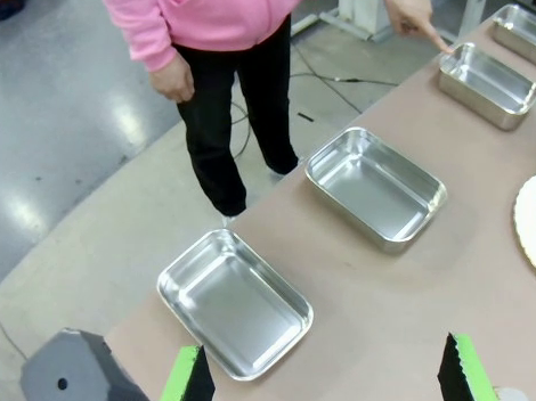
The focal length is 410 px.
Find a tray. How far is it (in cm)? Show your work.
Pixel: (237, 307)
Opposite edges: (195, 339), (271, 268)
Apparent span = √((271 - 195)² + (339 - 268)²) = 104 px
True span ≈ 13.0 cm
Distance = focal length × true span / apparent span = 410 × 13.0 / 104 = 51.2 cm
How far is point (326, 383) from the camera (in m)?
0.496
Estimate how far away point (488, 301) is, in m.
0.528
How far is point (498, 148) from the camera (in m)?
0.646
